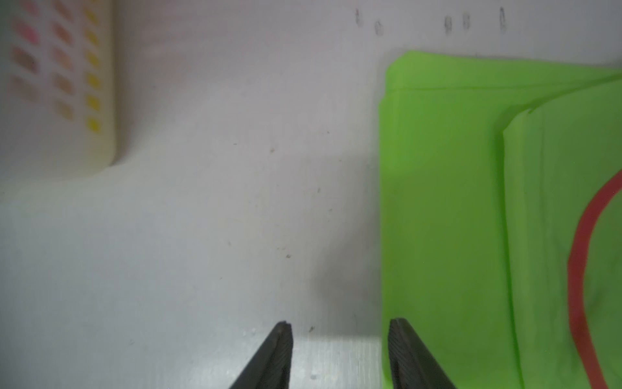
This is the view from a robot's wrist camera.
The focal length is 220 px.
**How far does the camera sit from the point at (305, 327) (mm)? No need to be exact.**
The point at (305, 327) appears at a camera distance of 120 millimetres.

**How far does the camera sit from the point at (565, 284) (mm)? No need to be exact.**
The point at (565, 284) appears at a camera distance of 105 millimetres.

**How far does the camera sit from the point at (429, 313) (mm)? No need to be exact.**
The point at (429, 313) appears at a camera distance of 110 millimetres.

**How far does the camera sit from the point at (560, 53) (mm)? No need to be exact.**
The point at (560, 53) appears at a camera distance of 129 millimetres.

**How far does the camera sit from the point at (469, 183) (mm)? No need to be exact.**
The point at (469, 183) appears at a camera distance of 116 millimetres.

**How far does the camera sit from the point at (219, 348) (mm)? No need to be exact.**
The point at (219, 348) appears at a camera distance of 122 millimetres.

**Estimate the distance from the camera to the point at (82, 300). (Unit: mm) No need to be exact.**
The point at (82, 300) lies at roughly 124 millimetres from the camera.

